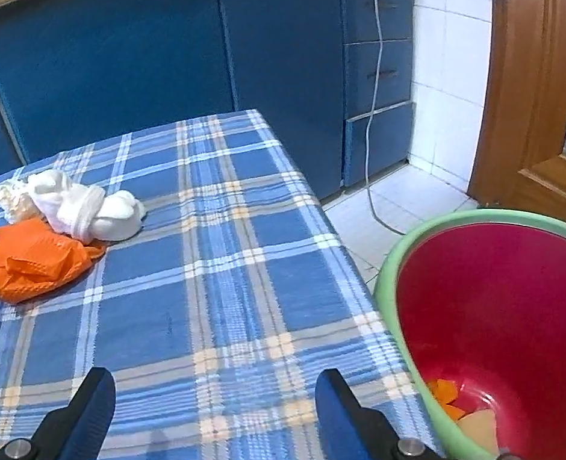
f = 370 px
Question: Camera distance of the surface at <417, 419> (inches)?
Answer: Its depth is about 5.5 in.

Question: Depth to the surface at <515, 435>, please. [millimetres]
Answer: Estimated at 336 mm.

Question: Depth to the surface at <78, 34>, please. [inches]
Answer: Approximately 20.2 in.

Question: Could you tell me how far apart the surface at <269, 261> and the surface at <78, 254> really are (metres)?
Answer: That's roughly 0.127 m.

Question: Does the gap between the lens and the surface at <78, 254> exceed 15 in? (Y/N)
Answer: N

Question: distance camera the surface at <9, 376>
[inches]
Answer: 6.2 in.

